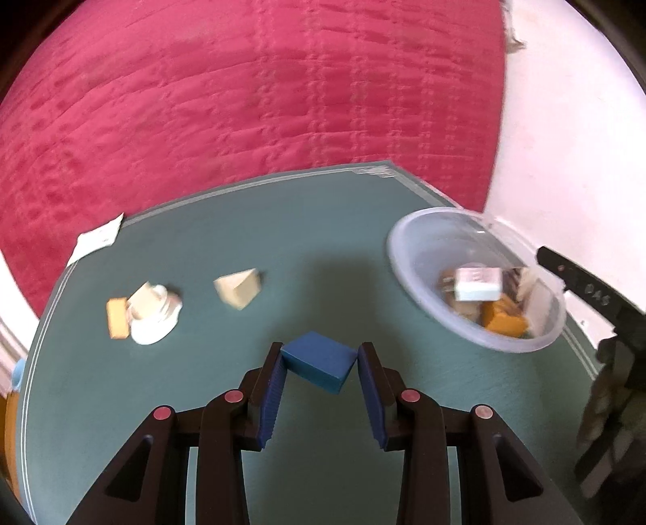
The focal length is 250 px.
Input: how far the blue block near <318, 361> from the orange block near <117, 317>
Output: 24.6cm
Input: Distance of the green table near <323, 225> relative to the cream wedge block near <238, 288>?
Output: 16.4cm
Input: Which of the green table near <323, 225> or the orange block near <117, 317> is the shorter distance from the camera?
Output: The orange block
